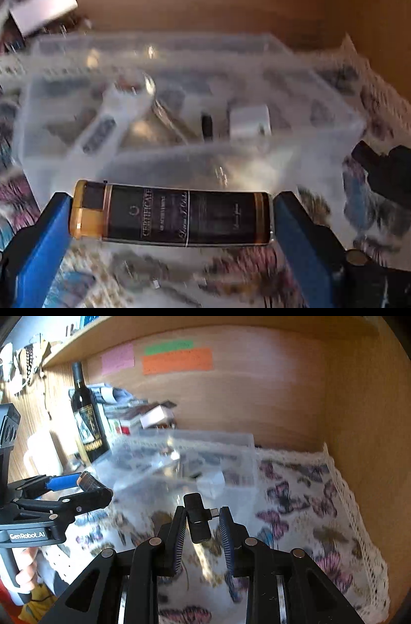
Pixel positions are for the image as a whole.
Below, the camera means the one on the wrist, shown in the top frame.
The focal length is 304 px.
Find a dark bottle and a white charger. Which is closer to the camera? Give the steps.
Dark bottle: at (175, 215), depth: about 10.8 cm
White charger: at (249, 119), depth: about 26.5 cm
Depths: 10.8 < 26.5
Closer: dark bottle
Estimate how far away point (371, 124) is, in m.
0.346
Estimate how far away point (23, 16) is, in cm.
28.9
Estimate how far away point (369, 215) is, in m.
0.231
